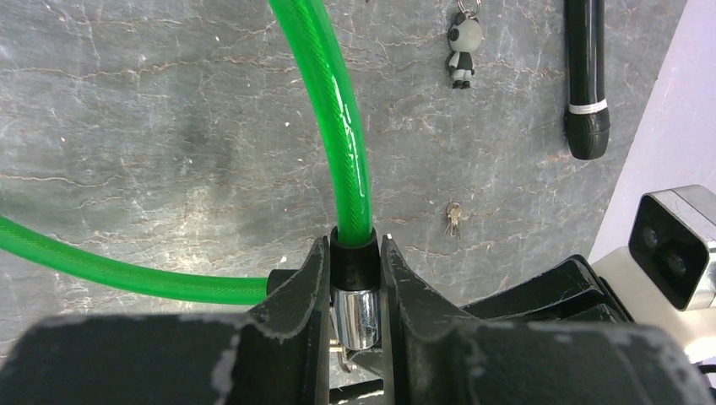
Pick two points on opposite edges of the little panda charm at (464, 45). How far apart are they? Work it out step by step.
Actual span ≈ 2.3 cm
Edge pixels: (448, 42), (475, 48)
Span in pixels = √((475 − 448)² + (48 − 42)²) = 28 px
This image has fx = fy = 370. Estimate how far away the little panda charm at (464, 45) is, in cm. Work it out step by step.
Depth = focal length × actual span ÷ span in pixels = 370 × 2.3 ÷ 28 = 30.4 cm
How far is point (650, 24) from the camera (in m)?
0.503
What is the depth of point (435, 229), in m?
0.356
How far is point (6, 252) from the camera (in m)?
0.174
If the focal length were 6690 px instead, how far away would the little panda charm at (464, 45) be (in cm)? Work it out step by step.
Depth = focal length × actual span ÷ span in pixels = 6690 × 2.3 ÷ 28 = 549.5 cm
